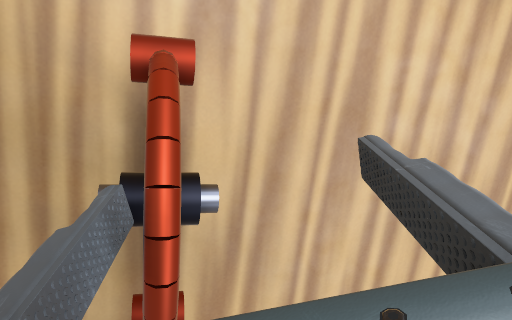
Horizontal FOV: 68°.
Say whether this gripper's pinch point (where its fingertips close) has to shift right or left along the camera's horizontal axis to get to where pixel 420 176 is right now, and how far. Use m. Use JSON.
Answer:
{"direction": "right", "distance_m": 0.069}

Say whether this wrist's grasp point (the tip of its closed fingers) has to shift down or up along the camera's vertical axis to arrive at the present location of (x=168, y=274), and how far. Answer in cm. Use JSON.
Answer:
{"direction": "down", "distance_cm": 3.8}

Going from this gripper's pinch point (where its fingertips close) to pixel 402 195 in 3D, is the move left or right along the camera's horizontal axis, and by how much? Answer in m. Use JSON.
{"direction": "right", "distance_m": 0.065}

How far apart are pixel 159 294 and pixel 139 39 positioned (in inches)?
5.44

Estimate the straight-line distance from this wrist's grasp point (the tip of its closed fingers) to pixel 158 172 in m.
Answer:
0.059

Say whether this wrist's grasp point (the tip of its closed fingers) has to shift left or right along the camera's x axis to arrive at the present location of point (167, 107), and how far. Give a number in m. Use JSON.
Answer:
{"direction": "left", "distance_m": 0.034}

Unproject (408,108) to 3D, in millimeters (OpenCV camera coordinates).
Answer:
(164, -55, 405)

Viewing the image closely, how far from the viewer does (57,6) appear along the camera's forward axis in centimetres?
30.2

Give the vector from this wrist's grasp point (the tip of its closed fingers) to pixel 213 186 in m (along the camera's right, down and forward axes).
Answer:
(-0.022, 0.007, 0.050)

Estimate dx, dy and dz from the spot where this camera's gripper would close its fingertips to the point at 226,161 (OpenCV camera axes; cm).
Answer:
(-2.2, -1.0, 16.5)

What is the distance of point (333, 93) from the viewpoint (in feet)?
1.246

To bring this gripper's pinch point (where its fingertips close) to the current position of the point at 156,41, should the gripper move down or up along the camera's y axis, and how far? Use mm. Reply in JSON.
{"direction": "up", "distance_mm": 79}

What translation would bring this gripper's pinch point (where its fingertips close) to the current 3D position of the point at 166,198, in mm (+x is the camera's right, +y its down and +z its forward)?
(-31, 5, -48)

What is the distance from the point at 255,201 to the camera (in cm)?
39.3

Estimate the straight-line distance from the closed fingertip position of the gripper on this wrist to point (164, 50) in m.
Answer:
0.086

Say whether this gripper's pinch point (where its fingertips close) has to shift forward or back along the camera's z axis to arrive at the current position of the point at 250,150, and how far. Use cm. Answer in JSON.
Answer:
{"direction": "forward", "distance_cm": 16.8}

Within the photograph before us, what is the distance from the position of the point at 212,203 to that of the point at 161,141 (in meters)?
0.096

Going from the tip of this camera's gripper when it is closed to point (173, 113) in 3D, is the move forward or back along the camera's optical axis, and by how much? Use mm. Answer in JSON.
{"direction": "back", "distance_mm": 34}

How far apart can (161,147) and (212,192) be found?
9.4 cm

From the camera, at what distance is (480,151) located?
0.445 metres
